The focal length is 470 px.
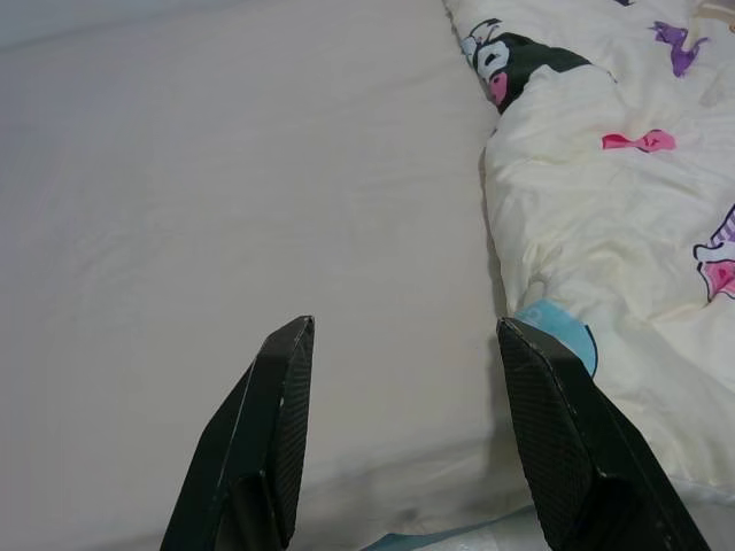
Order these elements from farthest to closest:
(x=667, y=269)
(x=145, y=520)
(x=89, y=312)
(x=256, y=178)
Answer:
1. (x=256, y=178)
2. (x=89, y=312)
3. (x=667, y=269)
4. (x=145, y=520)

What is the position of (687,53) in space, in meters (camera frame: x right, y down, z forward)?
(0.413, -0.287, 0.612)

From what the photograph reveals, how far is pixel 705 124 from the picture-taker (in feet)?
1.568

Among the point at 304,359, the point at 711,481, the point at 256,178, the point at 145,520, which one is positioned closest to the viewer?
the point at 304,359

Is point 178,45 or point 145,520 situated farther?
point 178,45

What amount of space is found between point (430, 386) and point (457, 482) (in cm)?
7.5

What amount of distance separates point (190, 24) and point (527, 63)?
23.57 inches

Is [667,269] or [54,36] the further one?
[54,36]

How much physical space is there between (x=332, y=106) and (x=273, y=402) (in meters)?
0.586

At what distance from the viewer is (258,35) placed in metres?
0.783

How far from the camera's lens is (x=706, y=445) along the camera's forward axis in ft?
0.900

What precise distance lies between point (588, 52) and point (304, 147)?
367 mm

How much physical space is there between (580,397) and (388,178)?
17.83 inches

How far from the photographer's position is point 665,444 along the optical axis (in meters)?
0.261

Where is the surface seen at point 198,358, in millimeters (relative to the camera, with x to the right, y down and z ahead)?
(-143, 71, 393)

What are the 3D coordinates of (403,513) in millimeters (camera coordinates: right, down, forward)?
(28, 193, 379)

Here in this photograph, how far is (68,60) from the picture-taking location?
2.604 feet

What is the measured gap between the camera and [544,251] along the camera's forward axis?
37.2 cm

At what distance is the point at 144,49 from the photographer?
31.14 inches

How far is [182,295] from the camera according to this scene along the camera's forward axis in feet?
1.432

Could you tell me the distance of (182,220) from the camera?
0.499 m

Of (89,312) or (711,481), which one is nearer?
(711,481)

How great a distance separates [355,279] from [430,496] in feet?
0.618
